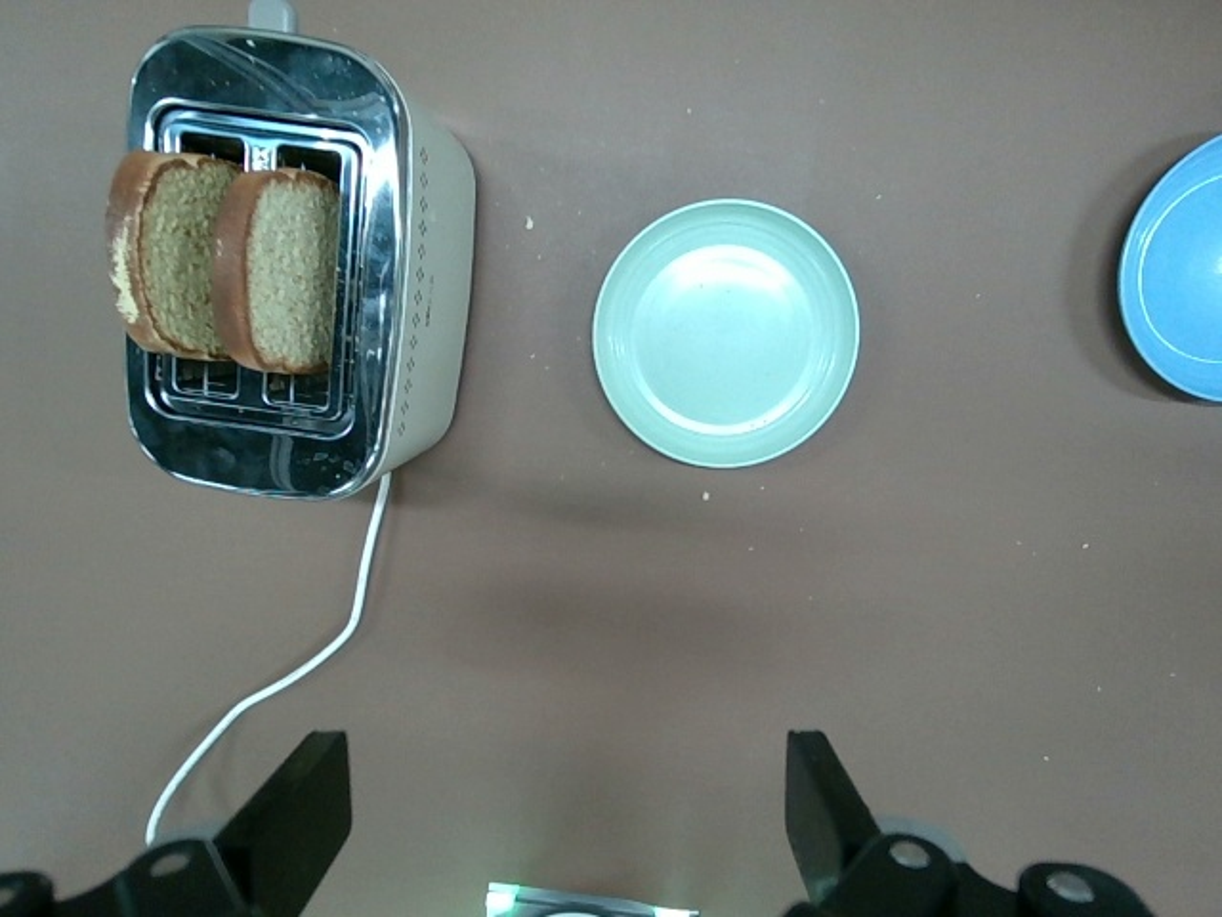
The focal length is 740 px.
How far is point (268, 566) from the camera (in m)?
0.63
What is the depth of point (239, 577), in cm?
62.9
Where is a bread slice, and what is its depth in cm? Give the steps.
Location: (277, 220)
Edges: (269, 372), (279, 170)
Apparent size = √((279 - 269)² + (372 - 170)²) = 202 px
Actual size ≈ 10.1 cm
Distance from the camera = focal length · actual size / apparent size = 740 · 10.1 / 202 = 37.0 cm
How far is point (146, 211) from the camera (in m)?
0.35
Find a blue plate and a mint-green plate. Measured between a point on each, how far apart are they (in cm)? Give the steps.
Blue plate: at (1173, 247), depth ≈ 54.7 cm
Mint-green plate: at (728, 333), depth ≈ 57.0 cm
Difference in the image plane ≈ 33.4 cm
Depth difference = 57.0 - 54.7 = 2.3 cm
Total distance = √(difference in the image plane² + depth difference²) = √(33.4² + 2.3²) = 33.5 cm
